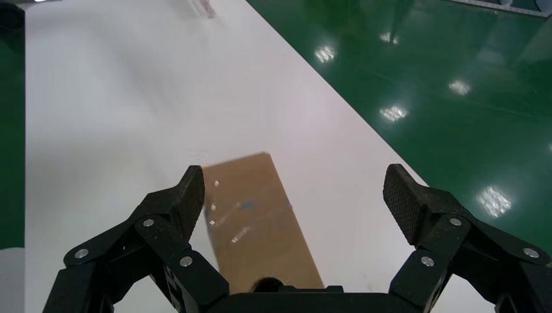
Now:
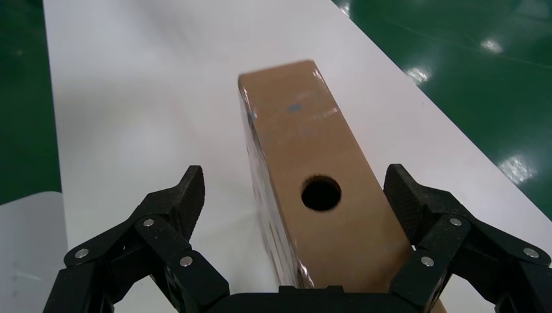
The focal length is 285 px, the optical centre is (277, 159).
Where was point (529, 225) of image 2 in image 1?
hidden
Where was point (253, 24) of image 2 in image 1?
[229, 78]
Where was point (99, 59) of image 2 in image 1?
[77, 110]
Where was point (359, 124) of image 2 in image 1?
[327, 176]
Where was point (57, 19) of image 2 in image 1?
[39, 70]
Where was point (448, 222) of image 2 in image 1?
on the gripper
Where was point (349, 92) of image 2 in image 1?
[317, 145]
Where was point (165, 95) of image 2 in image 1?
[140, 147]
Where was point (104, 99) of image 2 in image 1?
[79, 150]
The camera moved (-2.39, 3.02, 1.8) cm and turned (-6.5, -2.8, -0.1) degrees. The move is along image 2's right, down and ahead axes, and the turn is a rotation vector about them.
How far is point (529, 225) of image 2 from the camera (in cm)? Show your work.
In image 1: hidden, so can't triangulate
Depth by eye ≈ 35.4 cm
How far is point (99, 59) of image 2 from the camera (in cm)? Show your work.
In image 1: (77, 110)
Lens distortion: small
With the camera's turn undone = (77, 110) rotated by (6.5, 2.8, 0.1) degrees = (92, 78)
Disparity in y = 78 − 59 = 19 px
Pixels from centre = 78 − 159 = -81 px
Depth = (focal length × move down − pixels from centre × move ahead) ÷ disparity = (285 × 3.02 − (-81) × 1.8) ÷ 19 = (860.7 − (-145.8)) ÷ 19 = 1006.5 ÷ 19 = 53.0 cm
